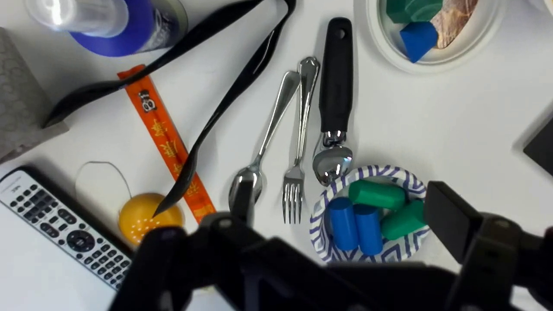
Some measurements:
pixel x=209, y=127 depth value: 14 inches
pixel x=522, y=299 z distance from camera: 20 inches
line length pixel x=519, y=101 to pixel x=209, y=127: 15 inches
